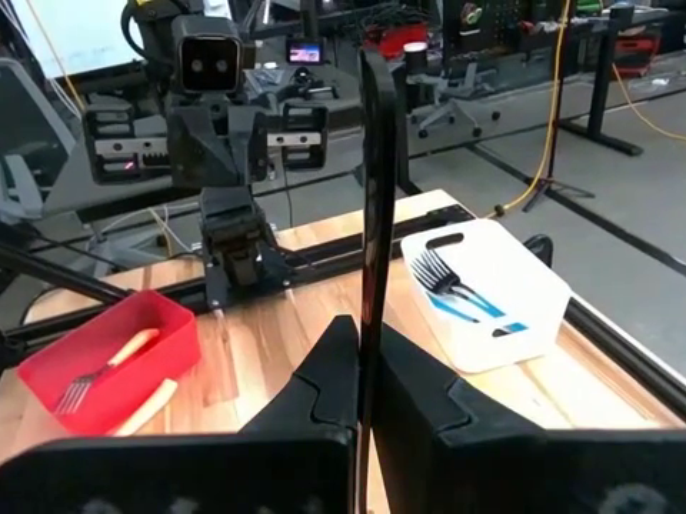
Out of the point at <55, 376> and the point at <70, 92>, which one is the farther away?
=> The point at <70, 92>
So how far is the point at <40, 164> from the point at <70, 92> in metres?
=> Around 1.07 metres
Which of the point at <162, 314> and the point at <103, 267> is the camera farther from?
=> The point at <103, 267>
